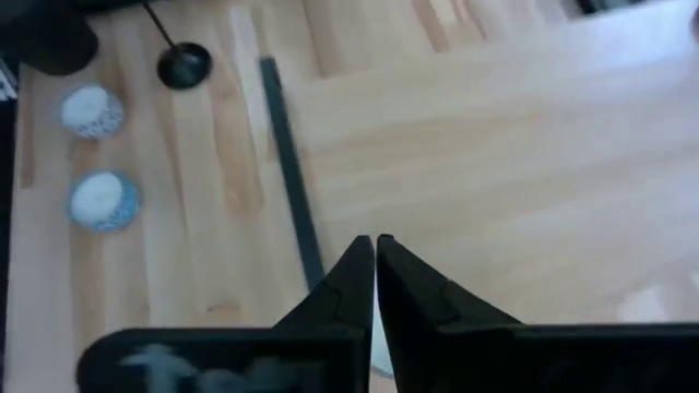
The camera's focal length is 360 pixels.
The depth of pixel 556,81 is 25.6 cm.
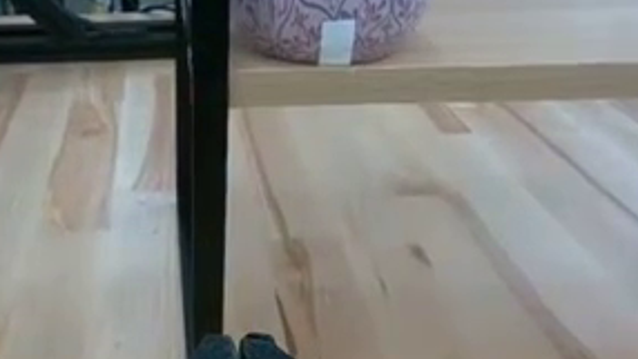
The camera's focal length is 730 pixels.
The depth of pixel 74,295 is 35.2 cm.
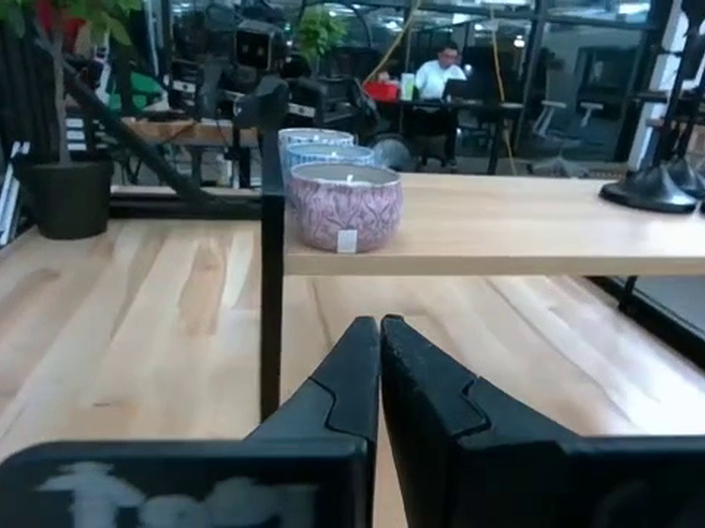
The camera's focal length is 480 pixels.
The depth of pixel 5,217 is 59.1 cm.
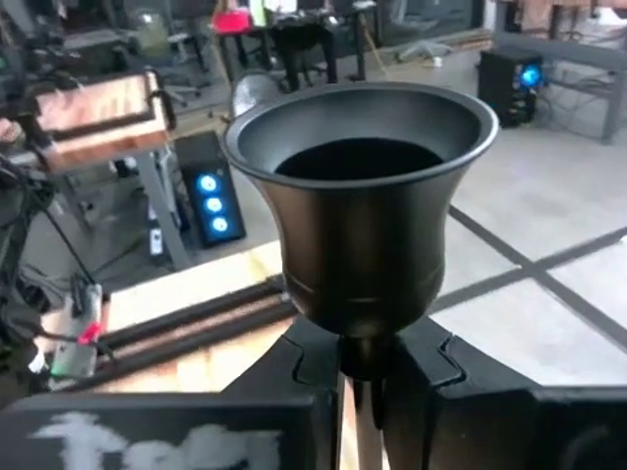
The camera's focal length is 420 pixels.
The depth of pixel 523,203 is 226.8 cm.
